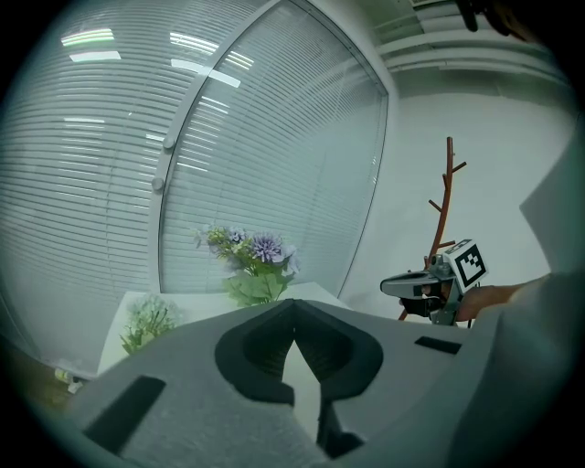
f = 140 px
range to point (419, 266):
27.2 inches
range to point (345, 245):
33.9 inches
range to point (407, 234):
30.0 inches
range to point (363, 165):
30.3 inches
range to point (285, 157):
18.5 inches
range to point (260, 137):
15.7 inches
